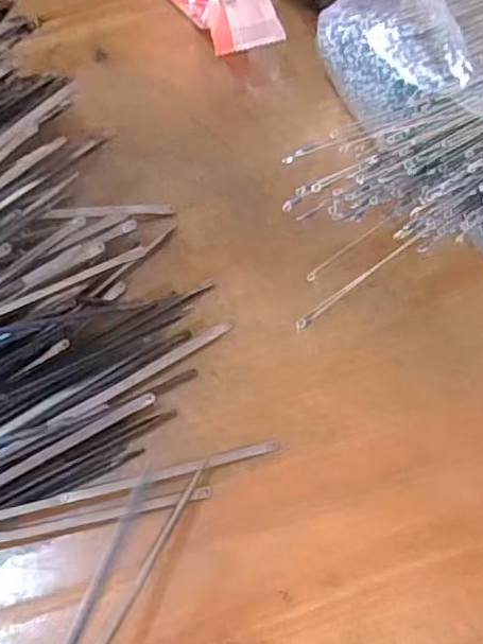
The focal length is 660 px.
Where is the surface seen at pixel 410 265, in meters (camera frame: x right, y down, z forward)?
(0.082, -0.027, 0.337)

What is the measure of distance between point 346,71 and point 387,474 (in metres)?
0.195

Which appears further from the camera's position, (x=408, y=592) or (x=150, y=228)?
(x=150, y=228)

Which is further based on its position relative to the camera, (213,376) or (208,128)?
(208,128)

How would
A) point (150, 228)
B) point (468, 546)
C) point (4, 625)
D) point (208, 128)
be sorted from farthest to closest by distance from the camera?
point (208, 128) > point (150, 228) > point (468, 546) > point (4, 625)

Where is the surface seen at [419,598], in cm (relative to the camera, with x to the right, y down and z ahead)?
(7.3, 11.4, 27.3)

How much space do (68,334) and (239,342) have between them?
7.8cm

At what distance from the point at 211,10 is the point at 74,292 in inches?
6.67

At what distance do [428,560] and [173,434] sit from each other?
0.120m

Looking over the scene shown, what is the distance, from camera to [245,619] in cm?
26.2

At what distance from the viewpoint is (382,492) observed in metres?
0.291

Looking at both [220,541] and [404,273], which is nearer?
[220,541]

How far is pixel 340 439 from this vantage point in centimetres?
29.8

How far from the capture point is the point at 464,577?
0.914 feet

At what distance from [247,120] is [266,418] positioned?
0.169m

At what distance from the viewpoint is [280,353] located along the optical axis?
1.006 feet

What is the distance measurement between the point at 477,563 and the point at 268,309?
5.57 inches

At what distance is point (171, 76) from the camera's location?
1.242ft

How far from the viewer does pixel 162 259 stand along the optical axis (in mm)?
326

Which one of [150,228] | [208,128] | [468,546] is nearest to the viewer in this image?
[468,546]

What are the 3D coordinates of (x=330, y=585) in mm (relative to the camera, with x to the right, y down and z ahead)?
(36, 108, 271)

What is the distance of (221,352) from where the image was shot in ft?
1.004

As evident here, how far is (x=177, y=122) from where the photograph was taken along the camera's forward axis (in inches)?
14.25
